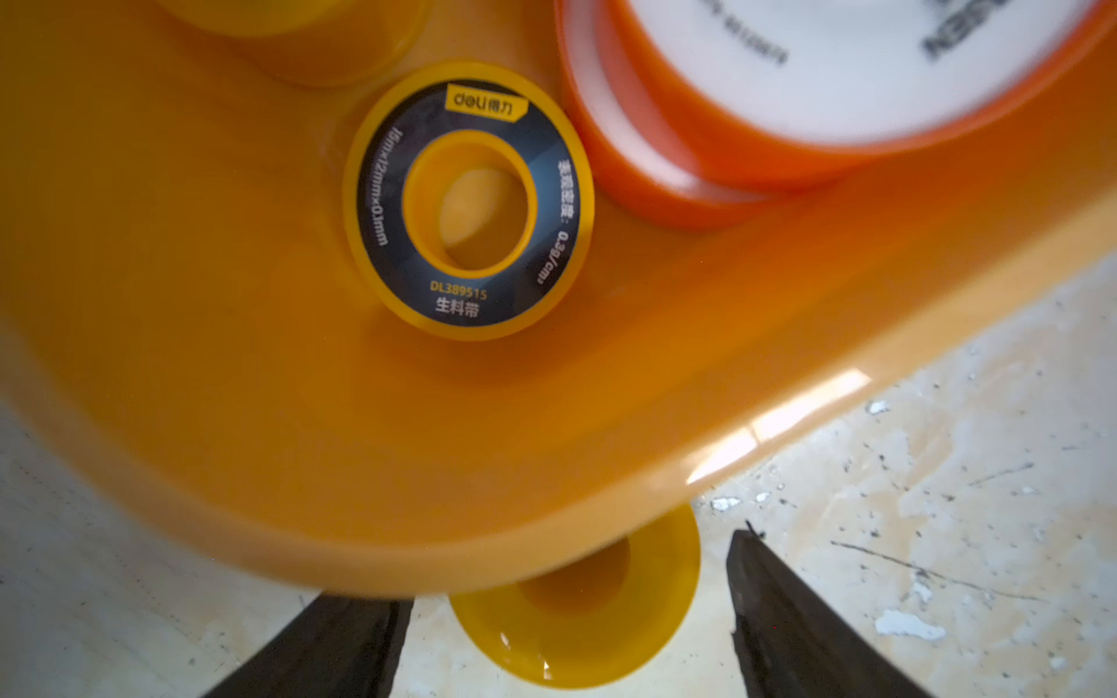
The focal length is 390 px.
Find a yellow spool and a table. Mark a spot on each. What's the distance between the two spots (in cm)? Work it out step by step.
Yellow spool: at (579, 636), depth ≈ 8.8 cm
Table: at (907, 483), depth ≈ 10.9 cm
Gap in the image plane ≈ 9.6 cm
Depth gap = 10.9 - 8.8 = 2.1 cm
Distance = √(gap in the image plane² + depth gap²) = √(9.6² + 2.1²) = 9.8 cm
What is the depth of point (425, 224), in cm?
8.9
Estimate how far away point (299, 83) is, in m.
0.093
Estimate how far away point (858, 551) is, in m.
0.111
